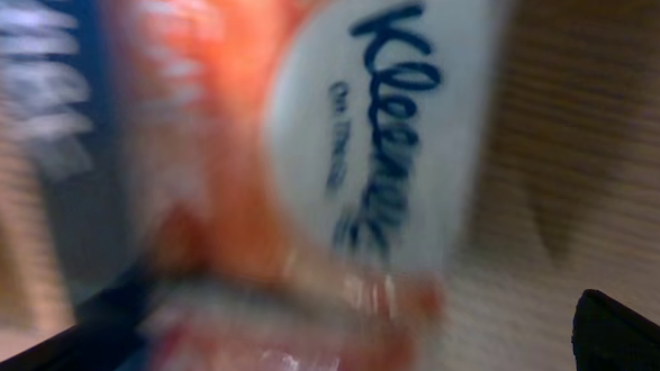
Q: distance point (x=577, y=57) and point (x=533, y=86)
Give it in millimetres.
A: 11mm
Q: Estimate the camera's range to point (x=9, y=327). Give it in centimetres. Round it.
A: 15cm
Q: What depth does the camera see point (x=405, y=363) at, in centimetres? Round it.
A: 13cm
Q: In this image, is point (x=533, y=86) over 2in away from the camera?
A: yes
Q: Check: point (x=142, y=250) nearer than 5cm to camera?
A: no
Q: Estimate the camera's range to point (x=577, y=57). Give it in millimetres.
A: 87mm
